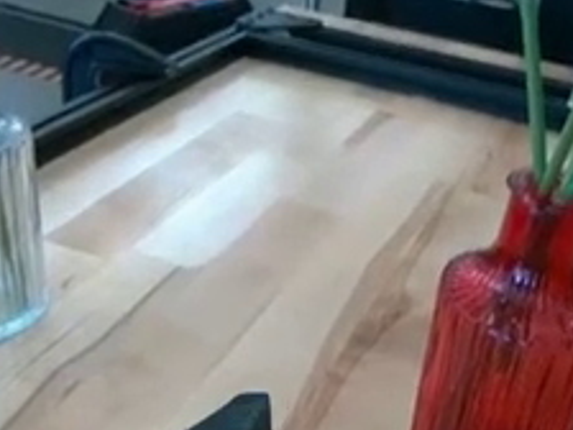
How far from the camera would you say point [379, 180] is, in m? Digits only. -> 0.546
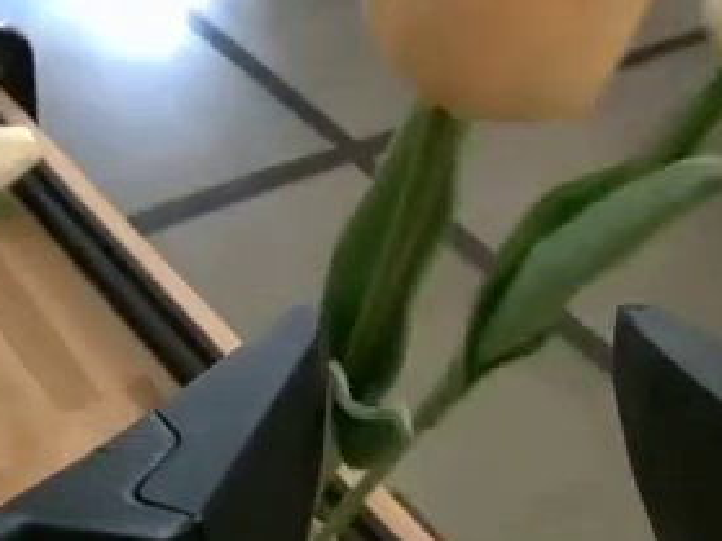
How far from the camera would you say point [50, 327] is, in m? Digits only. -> 0.439
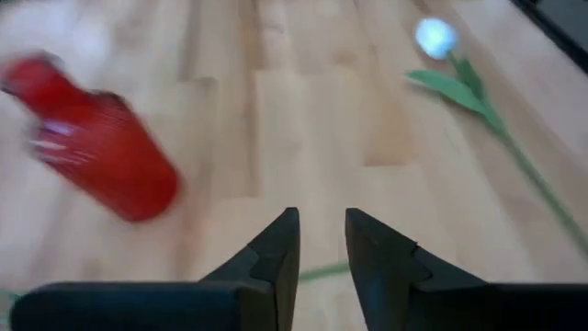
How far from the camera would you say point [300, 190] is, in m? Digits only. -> 0.241
